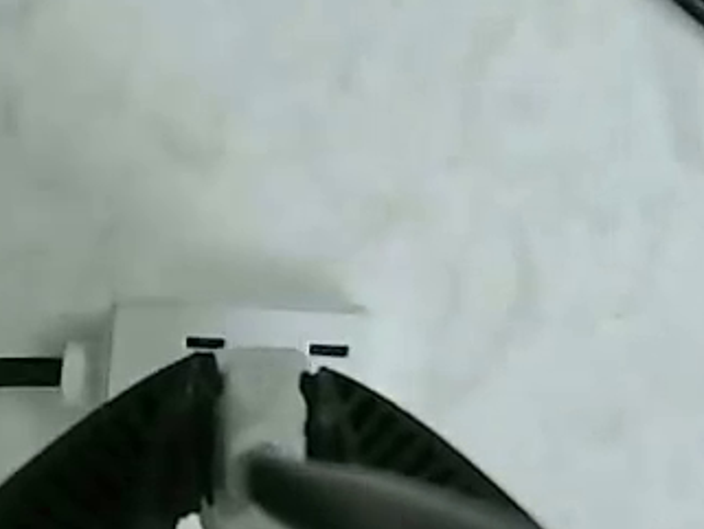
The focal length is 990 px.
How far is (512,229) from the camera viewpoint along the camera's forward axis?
0.207 m

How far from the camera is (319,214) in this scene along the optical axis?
0.665 feet

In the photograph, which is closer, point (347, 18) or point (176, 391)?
point (176, 391)

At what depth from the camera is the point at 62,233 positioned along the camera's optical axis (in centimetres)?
19.5

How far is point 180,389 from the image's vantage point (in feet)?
0.400

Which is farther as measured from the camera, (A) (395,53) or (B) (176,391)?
(A) (395,53)

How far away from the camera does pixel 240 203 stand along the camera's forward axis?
20.1 centimetres

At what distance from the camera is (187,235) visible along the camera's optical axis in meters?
0.198

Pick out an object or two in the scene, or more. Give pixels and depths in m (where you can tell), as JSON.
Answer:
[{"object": "small white two-prong plug", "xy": [255, 459]}, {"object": "white outlet socket", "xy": [154, 341], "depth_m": 0.193}]

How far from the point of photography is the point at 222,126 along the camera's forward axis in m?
0.204

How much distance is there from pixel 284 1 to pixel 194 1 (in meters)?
0.019

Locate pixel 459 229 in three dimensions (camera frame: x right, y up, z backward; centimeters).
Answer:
(2.2, 0.7, -20.6)

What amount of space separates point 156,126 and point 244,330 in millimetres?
46

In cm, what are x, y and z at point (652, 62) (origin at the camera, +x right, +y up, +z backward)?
(6.4, 4.3, -21.8)

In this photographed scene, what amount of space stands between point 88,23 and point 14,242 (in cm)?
4.9

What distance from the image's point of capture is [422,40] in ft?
0.698

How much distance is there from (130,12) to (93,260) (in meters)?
0.054

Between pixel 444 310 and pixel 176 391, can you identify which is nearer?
pixel 176 391
